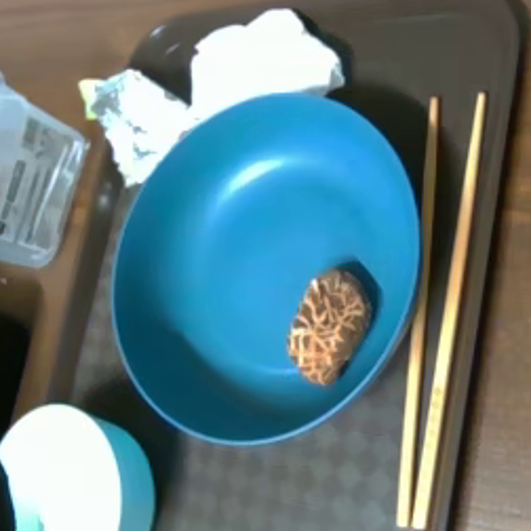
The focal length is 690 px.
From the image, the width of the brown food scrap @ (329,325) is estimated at 3.8 cm.
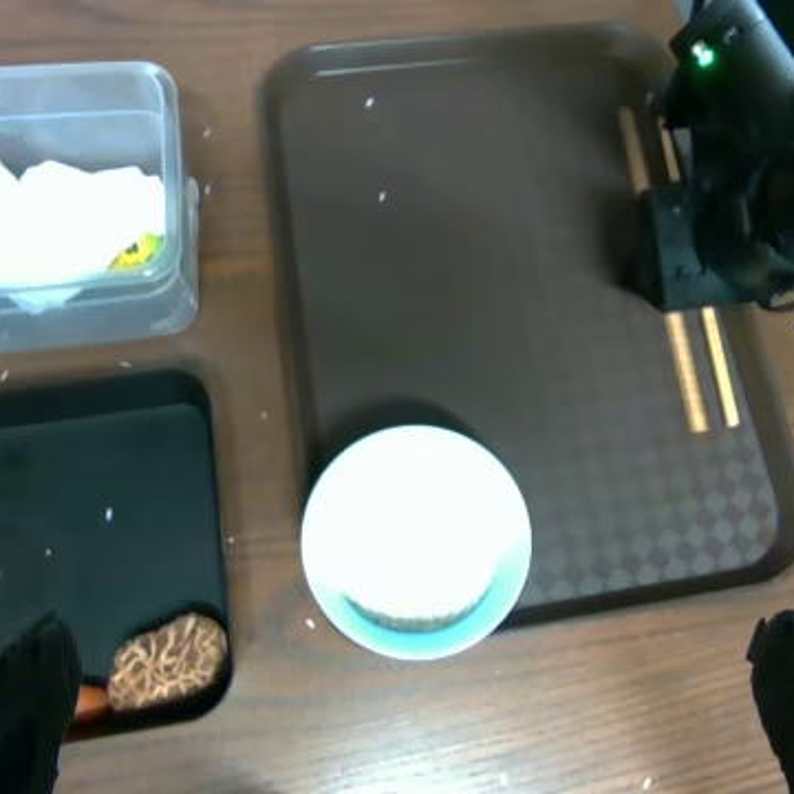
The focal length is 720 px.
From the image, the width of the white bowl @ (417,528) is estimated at 12.0 cm.
